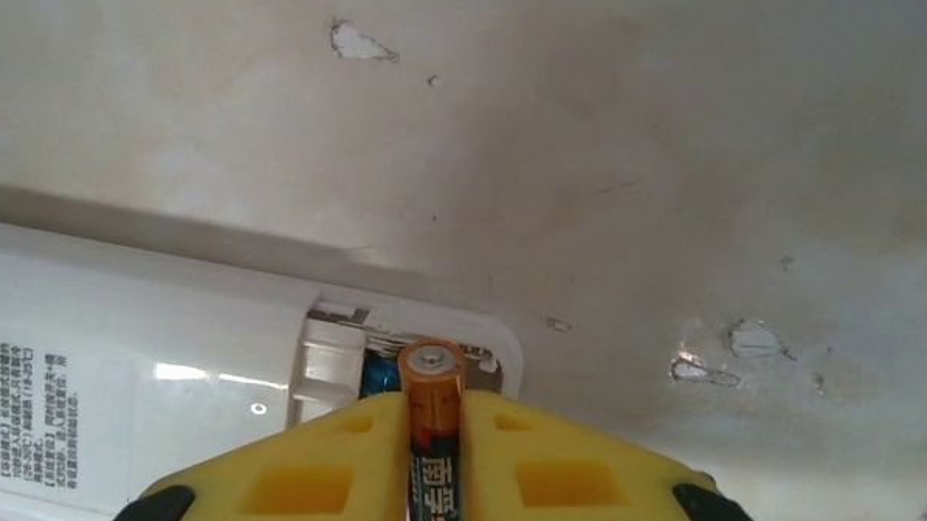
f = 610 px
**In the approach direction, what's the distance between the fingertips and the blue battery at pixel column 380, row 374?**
6 mm

